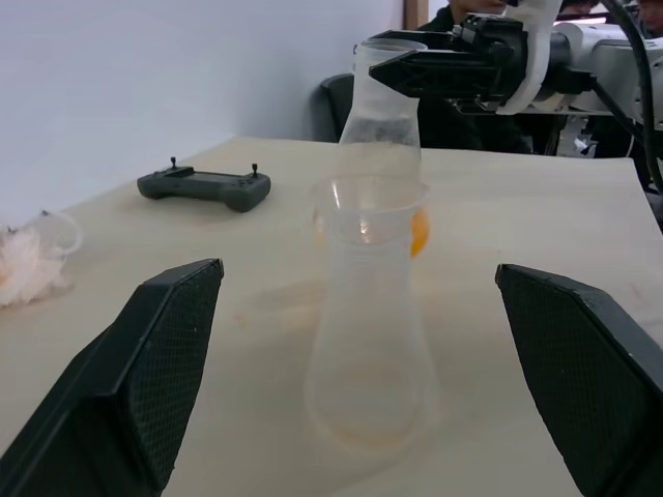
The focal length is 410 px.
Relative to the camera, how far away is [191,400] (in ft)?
0.256

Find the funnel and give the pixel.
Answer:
[370,212]

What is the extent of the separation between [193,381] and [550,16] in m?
0.289

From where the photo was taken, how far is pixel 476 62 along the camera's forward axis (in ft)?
0.828

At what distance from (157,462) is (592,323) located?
0.245ft

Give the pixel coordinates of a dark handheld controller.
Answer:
(204, 186)

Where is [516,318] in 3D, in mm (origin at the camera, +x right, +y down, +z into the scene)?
(42, 16, 93)

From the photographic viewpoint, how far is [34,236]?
0.422m

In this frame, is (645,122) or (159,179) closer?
(645,122)

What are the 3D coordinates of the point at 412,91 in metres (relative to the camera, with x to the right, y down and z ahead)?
(0.053, -0.102, 0.261)

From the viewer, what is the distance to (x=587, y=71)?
0.265 meters

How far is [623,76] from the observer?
10.22 inches

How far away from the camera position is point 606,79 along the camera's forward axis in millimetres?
268

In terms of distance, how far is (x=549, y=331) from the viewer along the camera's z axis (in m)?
0.078

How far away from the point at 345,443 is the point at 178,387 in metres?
0.197

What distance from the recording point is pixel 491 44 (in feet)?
0.839

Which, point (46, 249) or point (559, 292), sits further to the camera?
point (46, 249)

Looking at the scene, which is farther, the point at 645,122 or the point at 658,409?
the point at 645,122
